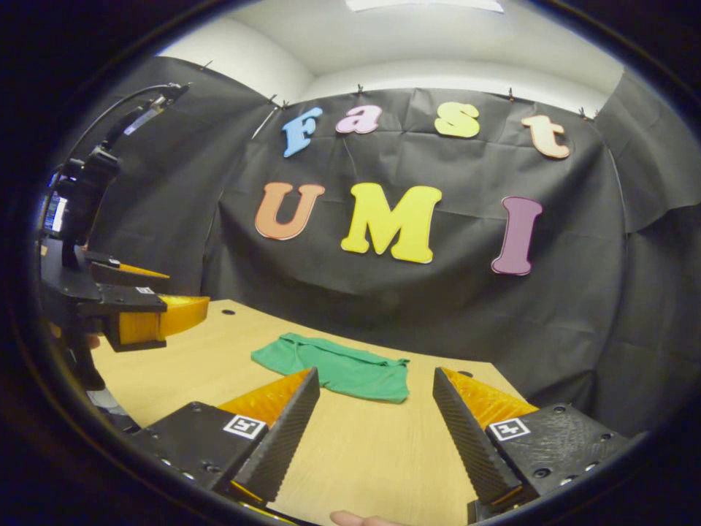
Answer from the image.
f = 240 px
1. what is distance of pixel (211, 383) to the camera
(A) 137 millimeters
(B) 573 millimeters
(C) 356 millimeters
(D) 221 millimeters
C
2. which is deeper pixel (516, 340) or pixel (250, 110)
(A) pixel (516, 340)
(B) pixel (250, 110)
B
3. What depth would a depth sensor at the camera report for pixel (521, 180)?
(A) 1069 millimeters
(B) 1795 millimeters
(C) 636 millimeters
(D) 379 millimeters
C
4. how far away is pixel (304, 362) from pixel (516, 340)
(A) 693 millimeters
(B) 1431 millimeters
A
